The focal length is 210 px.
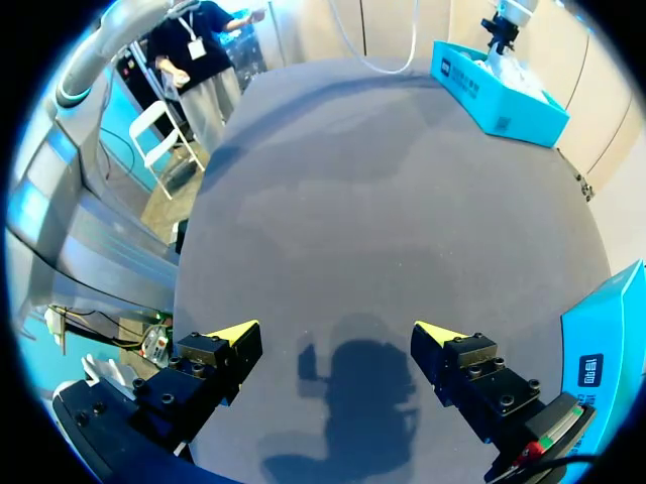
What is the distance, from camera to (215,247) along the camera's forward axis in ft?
1.001

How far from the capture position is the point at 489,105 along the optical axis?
0.294 meters

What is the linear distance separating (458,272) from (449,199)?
0.387 ft

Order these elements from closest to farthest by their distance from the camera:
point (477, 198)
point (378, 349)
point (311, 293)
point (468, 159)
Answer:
point (378, 349), point (311, 293), point (477, 198), point (468, 159)

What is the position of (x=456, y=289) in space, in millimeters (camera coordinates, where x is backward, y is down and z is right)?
(-239, 54, 153)

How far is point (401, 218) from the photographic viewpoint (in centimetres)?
28.7

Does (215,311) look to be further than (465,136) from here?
No

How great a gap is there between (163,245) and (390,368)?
2.551 feet

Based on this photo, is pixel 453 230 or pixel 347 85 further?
pixel 347 85

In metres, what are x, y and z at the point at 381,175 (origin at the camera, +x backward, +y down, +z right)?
(-0.320, -0.115, 0.069)

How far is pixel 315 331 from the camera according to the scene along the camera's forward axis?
0.242 metres

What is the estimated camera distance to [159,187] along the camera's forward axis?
5.314 feet

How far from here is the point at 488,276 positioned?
0.783 feet

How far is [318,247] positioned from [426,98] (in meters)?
0.484

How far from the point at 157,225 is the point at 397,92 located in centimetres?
202.2

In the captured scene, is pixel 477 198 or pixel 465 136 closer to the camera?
pixel 477 198

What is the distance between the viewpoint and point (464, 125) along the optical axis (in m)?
0.363

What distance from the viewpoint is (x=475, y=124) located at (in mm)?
364

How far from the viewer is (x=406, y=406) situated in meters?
0.191

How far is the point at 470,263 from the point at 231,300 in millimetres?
337

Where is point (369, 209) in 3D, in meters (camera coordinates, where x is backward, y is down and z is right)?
(-0.298, -0.056, 0.046)

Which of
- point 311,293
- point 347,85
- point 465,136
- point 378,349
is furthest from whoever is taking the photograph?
point 347,85

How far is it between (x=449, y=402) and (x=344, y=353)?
18.1 centimetres
